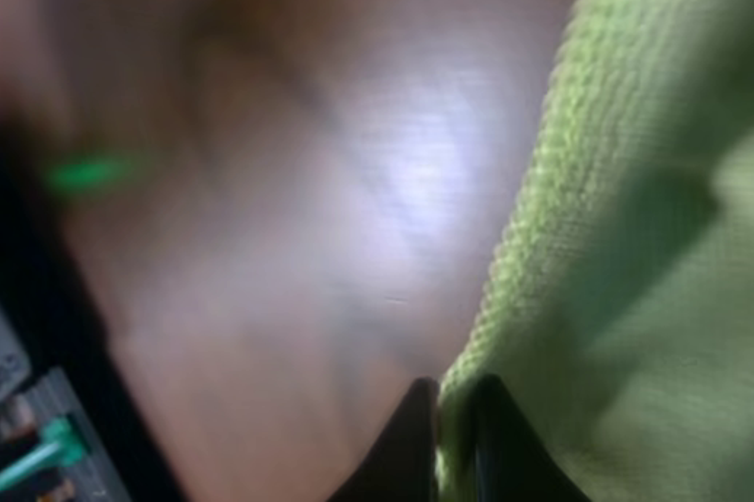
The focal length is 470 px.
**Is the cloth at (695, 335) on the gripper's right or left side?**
Right.

